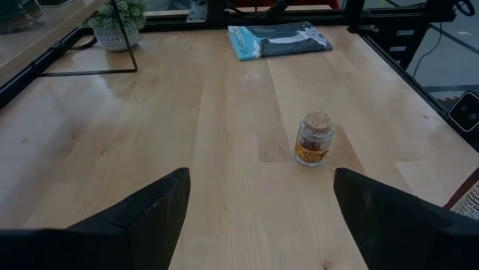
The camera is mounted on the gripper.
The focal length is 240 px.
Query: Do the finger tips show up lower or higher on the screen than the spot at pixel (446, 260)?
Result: The finger tips are higher in the image.
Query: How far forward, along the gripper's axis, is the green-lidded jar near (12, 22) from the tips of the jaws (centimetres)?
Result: Something like 17.6cm.
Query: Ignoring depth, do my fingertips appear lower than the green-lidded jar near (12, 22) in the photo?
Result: Yes.
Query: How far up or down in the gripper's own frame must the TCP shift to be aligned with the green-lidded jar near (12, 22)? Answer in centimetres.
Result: It's 8.2cm up in the gripper's frame.
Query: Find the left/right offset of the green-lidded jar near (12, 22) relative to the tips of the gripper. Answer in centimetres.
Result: Should be 24.6cm left.
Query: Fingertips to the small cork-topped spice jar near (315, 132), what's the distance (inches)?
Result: 7.0in, roughly.
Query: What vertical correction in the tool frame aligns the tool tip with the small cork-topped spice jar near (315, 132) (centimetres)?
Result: Move 3.1cm down.
